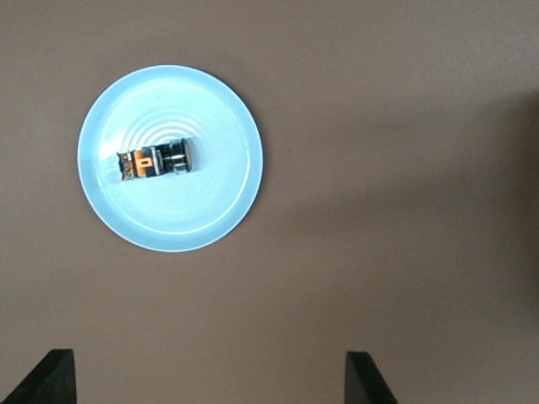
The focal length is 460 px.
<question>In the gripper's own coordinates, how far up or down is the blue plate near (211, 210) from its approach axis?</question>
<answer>Up by 2.8cm.</answer>
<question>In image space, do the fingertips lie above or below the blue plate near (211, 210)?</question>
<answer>Below.</answer>
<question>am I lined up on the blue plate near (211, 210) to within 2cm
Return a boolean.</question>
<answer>False</answer>
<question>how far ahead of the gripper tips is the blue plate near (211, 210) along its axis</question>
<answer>31.1cm.</answer>
